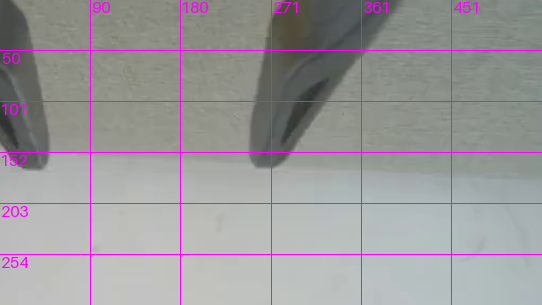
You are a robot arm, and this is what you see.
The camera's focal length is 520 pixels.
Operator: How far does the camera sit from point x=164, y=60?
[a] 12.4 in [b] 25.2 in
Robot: a
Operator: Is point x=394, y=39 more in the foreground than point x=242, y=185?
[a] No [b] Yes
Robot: b
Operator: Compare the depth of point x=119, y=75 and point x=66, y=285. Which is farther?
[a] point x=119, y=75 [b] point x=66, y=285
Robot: b
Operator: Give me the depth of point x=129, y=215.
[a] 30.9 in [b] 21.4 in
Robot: b
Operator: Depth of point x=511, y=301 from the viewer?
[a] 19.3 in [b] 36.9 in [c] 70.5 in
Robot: a
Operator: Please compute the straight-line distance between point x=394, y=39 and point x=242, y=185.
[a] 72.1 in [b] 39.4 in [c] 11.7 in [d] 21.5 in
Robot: c
